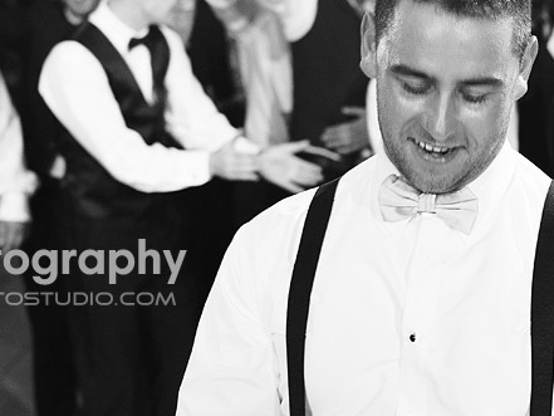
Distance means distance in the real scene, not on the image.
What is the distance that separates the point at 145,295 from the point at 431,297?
2.48 meters

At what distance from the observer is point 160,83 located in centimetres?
411

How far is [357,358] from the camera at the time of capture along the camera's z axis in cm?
168

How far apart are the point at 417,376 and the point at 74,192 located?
2553mm

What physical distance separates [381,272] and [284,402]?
0.17 m

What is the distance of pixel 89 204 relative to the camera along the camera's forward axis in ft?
13.5

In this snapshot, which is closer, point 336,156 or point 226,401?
point 226,401

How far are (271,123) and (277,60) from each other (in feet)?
0.57

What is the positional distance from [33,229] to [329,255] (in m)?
3.18

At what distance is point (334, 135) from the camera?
4.25 meters

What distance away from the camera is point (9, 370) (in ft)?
20.1

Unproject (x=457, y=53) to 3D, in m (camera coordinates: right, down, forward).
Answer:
(0.17, -0.14, 1.58)

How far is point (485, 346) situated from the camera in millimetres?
1647

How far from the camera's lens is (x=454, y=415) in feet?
5.44

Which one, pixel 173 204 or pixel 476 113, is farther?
pixel 173 204

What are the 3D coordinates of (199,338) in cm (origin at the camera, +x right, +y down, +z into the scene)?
(-8, 13, 174)

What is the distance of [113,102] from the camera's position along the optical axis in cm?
399

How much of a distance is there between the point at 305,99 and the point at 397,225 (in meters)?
2.77

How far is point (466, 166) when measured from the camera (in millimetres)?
1613

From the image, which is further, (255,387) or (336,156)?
(336,156)

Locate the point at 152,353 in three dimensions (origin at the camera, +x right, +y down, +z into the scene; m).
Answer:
(-0.31, 0.36, 4.28)
